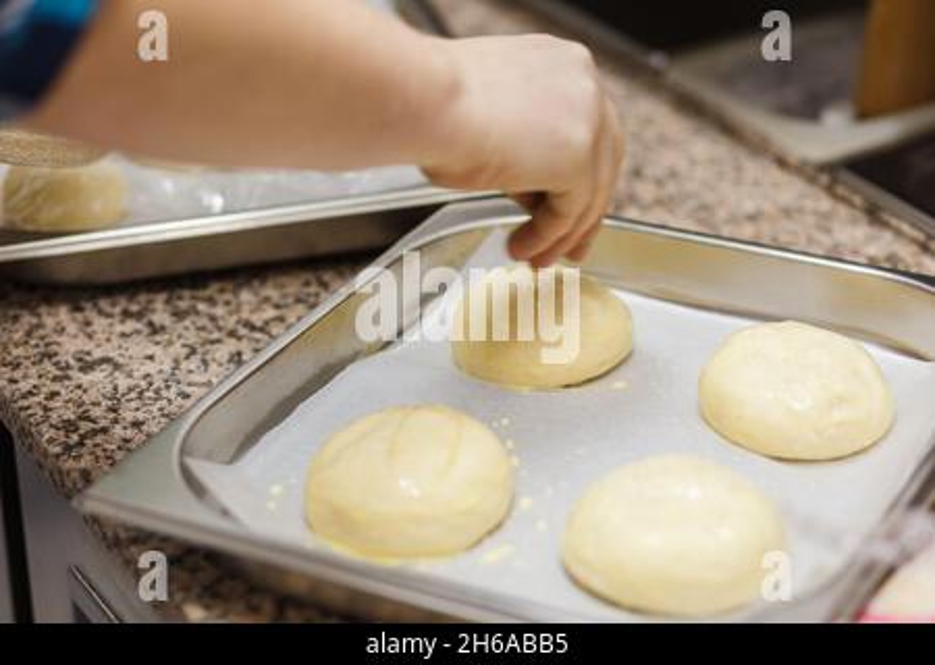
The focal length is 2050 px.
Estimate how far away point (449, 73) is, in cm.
87.8
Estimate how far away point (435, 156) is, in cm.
89.2
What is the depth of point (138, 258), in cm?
114.3
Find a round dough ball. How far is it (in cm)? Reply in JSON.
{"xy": [672, 537], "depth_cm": 87.8}
